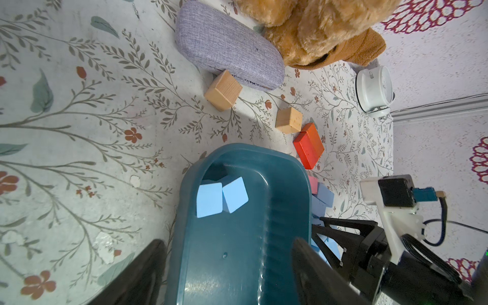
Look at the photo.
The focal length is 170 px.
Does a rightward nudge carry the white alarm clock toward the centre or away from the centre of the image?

away from the centre

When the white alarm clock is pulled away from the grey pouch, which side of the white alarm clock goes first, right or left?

right

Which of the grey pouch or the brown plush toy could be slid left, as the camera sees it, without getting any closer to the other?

the grey pouch

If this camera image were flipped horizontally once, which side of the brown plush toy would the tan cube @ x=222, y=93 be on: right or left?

right

